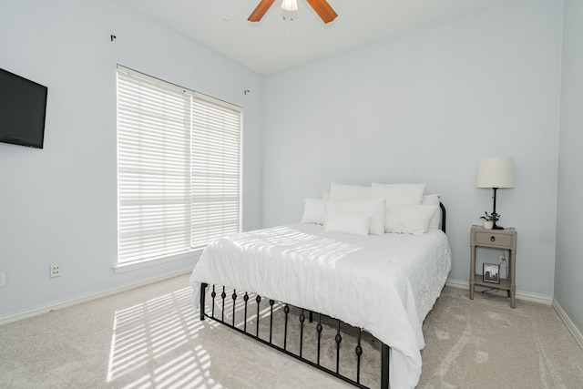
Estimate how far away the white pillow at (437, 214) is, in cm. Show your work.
Edges: (430, 194), (433, 229)
True size: about 38.4 cm
Size in pixels = sqrt((433 - 430)^2 + (229 - 194)^2) = 35 px
Focal length: about 280 px
Depth = focal length * true size / size in pixels = 280 * 38.4 / 35 = 307.2 cm
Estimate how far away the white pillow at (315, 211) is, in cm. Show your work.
Edges: (314, 198), (314, 224)
True size: about 30.6 cm
Size in pixels = 224 - 198 = 26 px
Depth = focal length * true size / size in pixels = 280 * 30.6 / 26 = 329.5 cm
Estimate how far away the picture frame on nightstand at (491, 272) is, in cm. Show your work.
Edges: (491, 263), (491, 283)
True size: about 19.8 cm
Size in pixels = 283 - 263 = 20 px
Depth = focal length * true size / size in pixels = 280 * 19.8 / 20 = 277.2 cm
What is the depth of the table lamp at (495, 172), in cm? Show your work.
Edges: (476, 172), (514, 172)
True size: about 35.4 cm
Size in pixels = 514 - 476 = 38 px
Depth = focal length * true size / size in pixels = 280 * 35.4 / 38 = 260.8 cm
